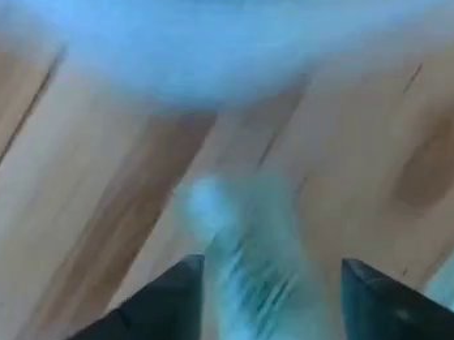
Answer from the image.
jaw tips to the cup at (x=274, y=34) forward along the tool axis:
4 cm
